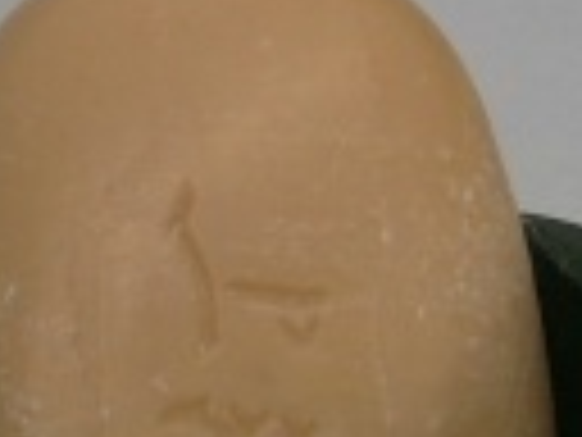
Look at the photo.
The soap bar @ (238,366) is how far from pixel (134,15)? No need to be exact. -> I get 3 centimeters.
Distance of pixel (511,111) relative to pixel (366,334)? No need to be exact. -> Close to 18 centimeters.
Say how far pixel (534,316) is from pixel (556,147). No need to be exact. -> Around 16 centimeters.
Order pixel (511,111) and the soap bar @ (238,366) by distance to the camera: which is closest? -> The soap bar @ (238,366) sits closer.
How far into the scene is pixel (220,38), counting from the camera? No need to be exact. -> It's 8 centimeters away.
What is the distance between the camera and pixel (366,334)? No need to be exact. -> It's roughly 7 centimeters from the lens.
